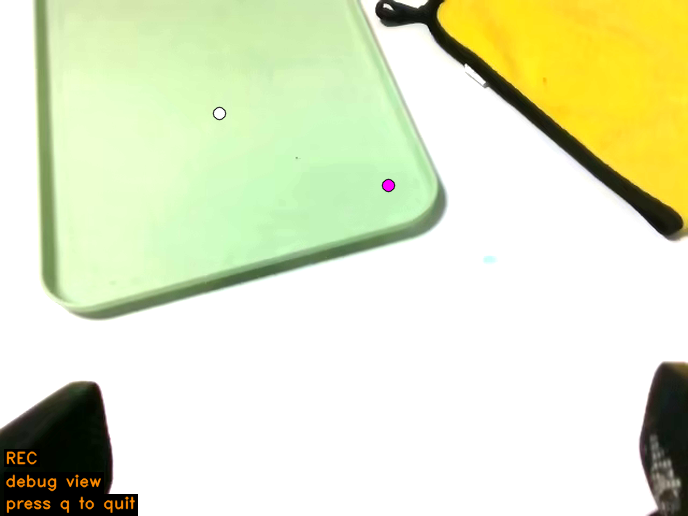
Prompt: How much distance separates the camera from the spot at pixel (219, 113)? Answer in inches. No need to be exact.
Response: 20 in.

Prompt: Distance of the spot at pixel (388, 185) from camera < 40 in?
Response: Yes.

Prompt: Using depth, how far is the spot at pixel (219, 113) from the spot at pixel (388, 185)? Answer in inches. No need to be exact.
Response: 6 in.

